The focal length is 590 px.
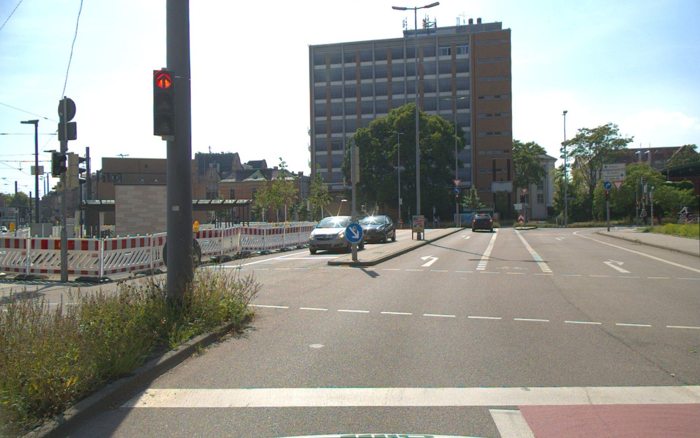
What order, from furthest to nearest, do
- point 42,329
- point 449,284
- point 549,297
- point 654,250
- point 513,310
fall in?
point 654,250
point 449,284
point 549,297
point 513,310
point 42,329

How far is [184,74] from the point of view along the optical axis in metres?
7.86

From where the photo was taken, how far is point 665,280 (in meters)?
13.9

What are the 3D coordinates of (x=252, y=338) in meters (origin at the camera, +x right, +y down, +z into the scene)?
(-1.28, 1.46, 7.33)

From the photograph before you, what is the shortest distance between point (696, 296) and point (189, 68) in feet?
32.6

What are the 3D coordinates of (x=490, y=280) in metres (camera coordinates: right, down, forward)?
(3.17, 1.46, 13.80)

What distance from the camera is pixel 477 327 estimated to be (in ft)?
26.6

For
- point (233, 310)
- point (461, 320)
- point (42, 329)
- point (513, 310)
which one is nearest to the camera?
point (42, 329)

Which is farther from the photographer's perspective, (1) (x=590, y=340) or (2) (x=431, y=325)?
(2) (x=431, y=325)

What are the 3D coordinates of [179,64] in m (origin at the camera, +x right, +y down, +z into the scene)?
(-2.35, -1.91, 7.86)

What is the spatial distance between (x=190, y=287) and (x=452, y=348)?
3345mm

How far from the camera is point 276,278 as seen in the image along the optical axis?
1456cm

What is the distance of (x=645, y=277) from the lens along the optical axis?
47.6ft

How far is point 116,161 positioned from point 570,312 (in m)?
58.0

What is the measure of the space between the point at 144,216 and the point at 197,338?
64.9ft

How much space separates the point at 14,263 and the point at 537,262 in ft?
54.1

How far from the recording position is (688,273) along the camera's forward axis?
51.3 feet

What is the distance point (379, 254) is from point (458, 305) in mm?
10162

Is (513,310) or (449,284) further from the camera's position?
(449,284)

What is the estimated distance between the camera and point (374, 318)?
888 centimetres

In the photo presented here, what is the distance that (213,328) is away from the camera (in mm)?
7268

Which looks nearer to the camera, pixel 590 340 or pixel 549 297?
pixel 590 340

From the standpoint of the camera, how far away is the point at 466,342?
7224 mm
